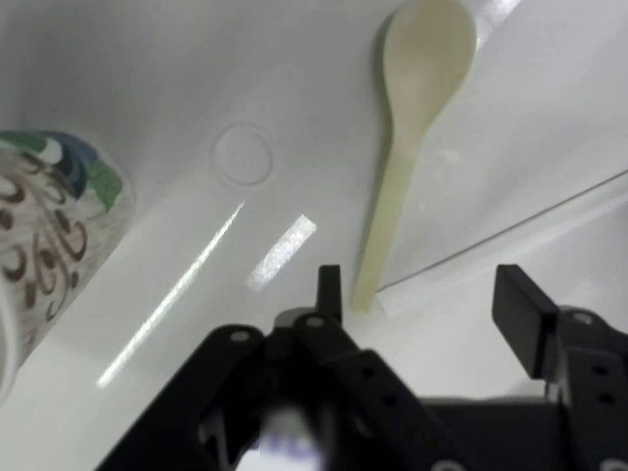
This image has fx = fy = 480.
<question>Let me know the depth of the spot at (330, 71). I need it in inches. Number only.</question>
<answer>8.0</answer>
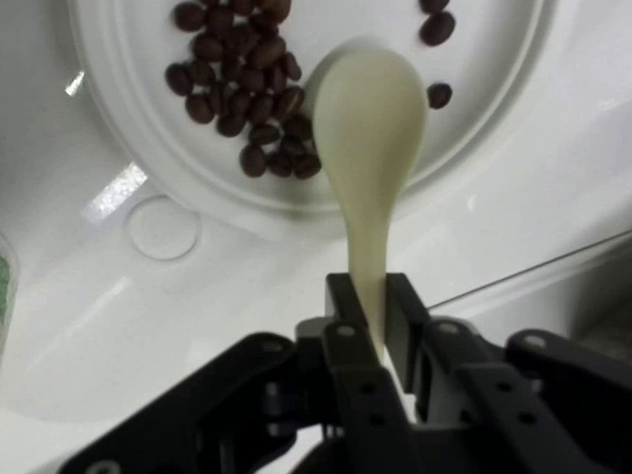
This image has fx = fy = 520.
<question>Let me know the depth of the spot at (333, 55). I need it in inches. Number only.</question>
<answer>6.8</answer>
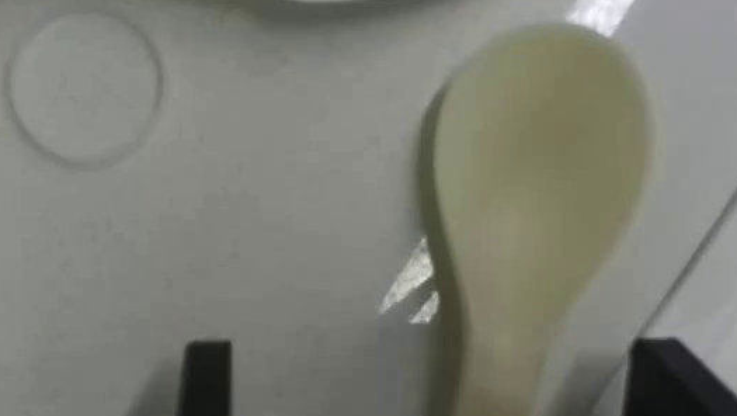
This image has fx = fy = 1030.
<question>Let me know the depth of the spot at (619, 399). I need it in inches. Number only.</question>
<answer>7.2</answer>
